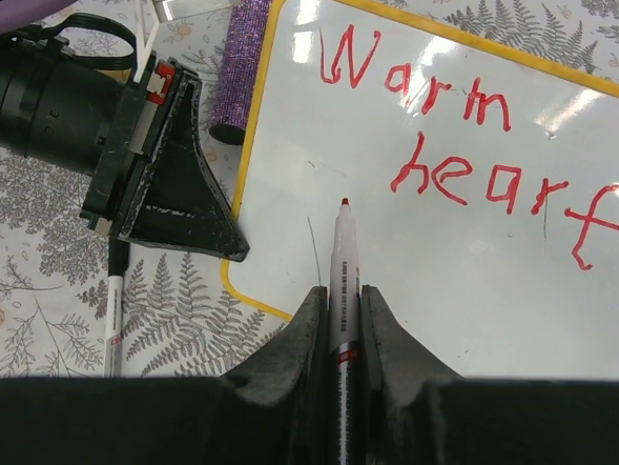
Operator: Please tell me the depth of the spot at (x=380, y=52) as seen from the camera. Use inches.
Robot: 9.2 in.
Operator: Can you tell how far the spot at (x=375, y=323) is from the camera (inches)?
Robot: 4.2 in.
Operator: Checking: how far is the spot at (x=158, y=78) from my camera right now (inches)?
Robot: 9.4 in.
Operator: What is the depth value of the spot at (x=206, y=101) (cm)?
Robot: 42.2 cm.
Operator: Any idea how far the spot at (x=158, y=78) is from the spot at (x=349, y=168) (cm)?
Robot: 11.2 cm.
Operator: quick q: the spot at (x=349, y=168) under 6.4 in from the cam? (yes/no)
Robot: No.
